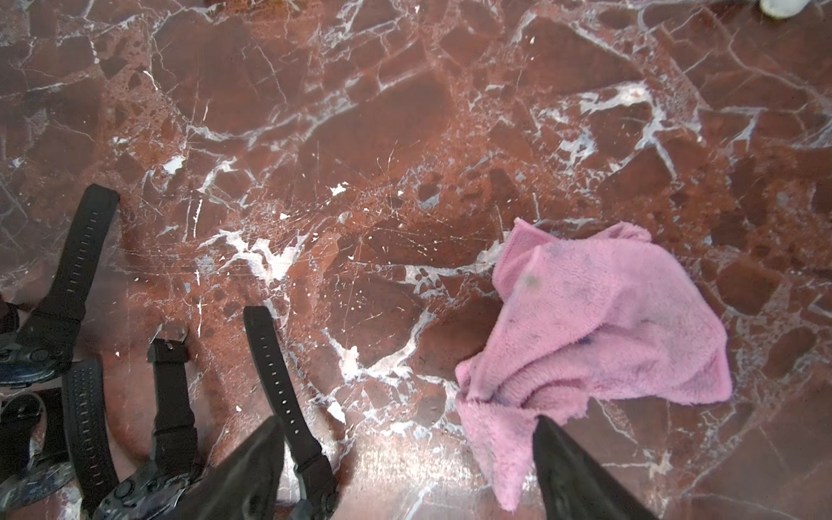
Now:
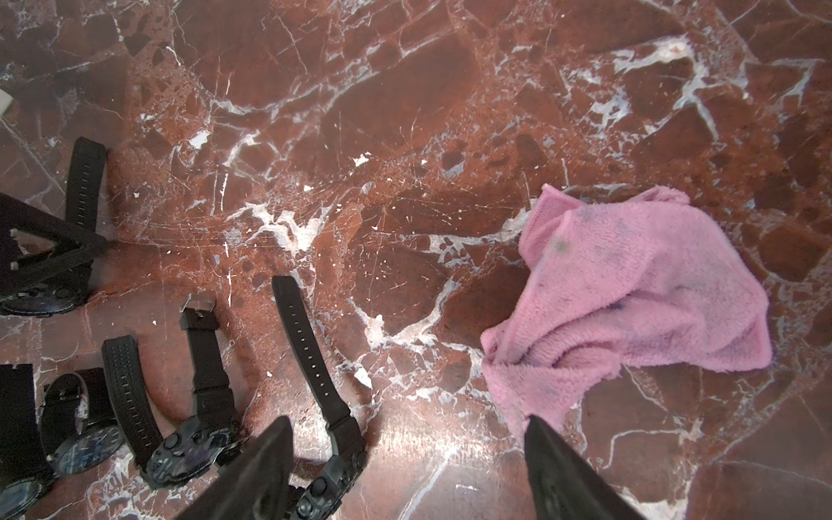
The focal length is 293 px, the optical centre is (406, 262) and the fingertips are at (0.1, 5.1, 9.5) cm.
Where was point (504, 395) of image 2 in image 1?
[475, 433]
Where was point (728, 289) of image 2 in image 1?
[689, 324]
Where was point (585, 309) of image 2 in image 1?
[553, 346]
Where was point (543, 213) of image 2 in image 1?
[515, 246]
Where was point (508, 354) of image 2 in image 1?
[480, 391]
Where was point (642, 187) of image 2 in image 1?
[608, 222]
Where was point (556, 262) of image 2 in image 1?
[526, 297]
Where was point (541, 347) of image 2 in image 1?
[511, 386]
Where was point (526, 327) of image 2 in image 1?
[496, 364]
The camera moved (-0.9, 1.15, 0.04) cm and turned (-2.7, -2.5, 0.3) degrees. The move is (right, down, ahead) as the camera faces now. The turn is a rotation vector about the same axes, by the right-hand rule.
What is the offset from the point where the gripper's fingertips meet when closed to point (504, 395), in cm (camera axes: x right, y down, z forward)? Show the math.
Match in image 1: (475, 433)
Lens distortion: small
Corrected for the turn = (475, 433) rotated by (2.7, 2.5, -0.3) degrees = (488, 416)
Shift in y = 416 - 395 = 21 px
Pixels from centre = 416 - 262 = 154 px
Depth = (focal length * move down - pixels from centre * move ahead) / shift = (293 * 1.15 - 154 * 0.04) / 21 = (336.95 - 6.16) / 21 = 330.79 / 21 = 15.8 cm
Right of the camera ≈ 5.3 cm
Down from the camera ≈ 6.7 cm
From the fingertips = (right, down, depth) - fingertips = (5.3, 6.7, 15.8) - (0.1, 5.1, 9.5) = (5.2, 1.6, 6.3) cm
Is that point where the fingertips would close? no
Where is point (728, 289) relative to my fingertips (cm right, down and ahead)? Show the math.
Match in image 1: (689, 324)
Lens distortion: small, but non-square pixels can throw off triangulation
Depth by eye ≈ 17.8 cm
Right of the camera = (x - centre x) * depth / focal length = (728 - 406) * 17.8 / 293 = 19.6 cm
Down from the camera = (y - centre y) * depth / focal length = (289 - 262) * 17.8 / 293 = 1.6 cm
From the fingertips = (right, down, depth) - fingertips = (19.6, 1.6, 17.8) - (0.1, 5.1, 9.5) = (19.5, -3.5, 8.3) cm
Is that point where the fingertips would close? no
